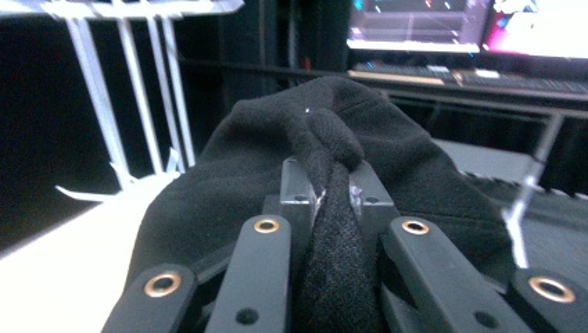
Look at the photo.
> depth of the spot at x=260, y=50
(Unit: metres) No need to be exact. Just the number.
1.5
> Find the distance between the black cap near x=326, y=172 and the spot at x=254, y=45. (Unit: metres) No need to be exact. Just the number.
1.5
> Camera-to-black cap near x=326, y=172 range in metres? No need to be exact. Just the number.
0.1
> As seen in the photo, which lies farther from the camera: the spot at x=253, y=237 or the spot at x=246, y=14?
spot at x=246, y=14
